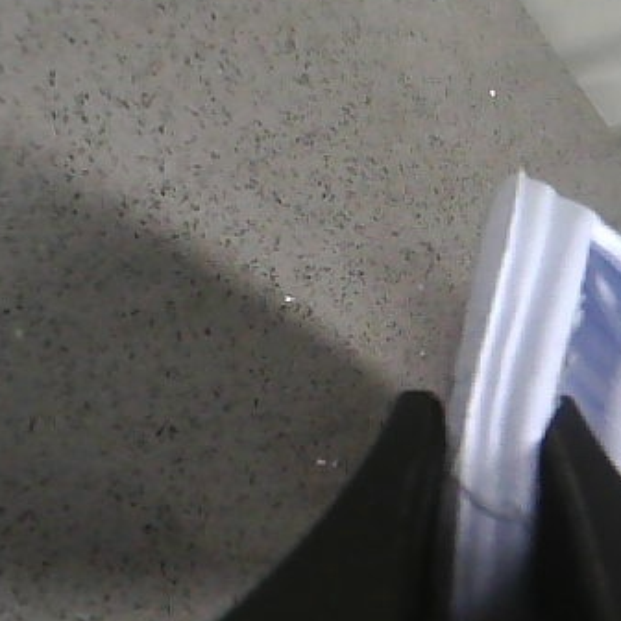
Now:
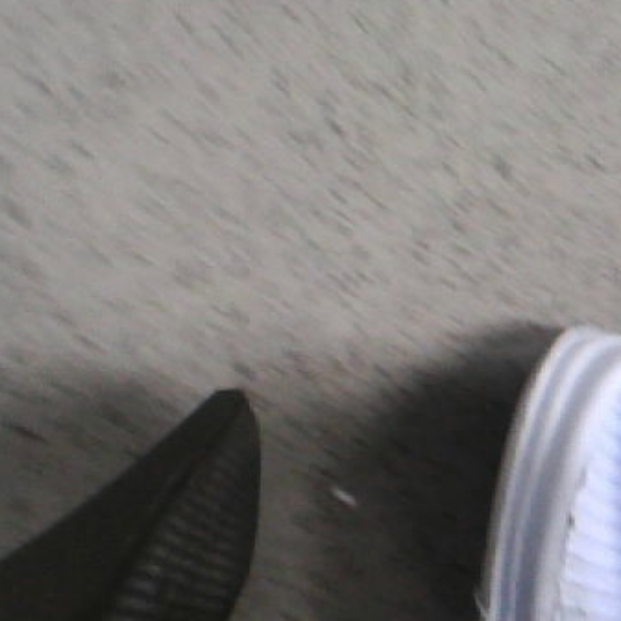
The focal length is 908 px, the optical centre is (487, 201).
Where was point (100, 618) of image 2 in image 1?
on the gripper
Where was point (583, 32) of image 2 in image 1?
[298, 117]
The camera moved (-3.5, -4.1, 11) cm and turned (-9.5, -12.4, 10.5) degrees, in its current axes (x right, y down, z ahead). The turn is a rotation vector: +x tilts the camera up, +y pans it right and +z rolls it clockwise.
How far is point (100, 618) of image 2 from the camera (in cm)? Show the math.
Same point in image 1: it moves with the camera, so can't triangulate
Estimated depth ≈ 6.7 cm
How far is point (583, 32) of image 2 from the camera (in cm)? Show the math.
Same point in image 1: (298, 117)
Lens distortion: small
Without the rotation = (298, 117) rotated by (9.5, 12.4, -10.5) degrees = (468, -16)
Shift in x = 468 - 583 = -115 px
Pixels from centre = 468 - 487 = -19 px
Depth = (focal length · move right - pixels from centre · move ahead) / shift = (908 · (-3.5) - (-19) · 11) / (-115) = (-3178 - (-209)) / (-115) = -2969 / (-115) = 25.8 cm
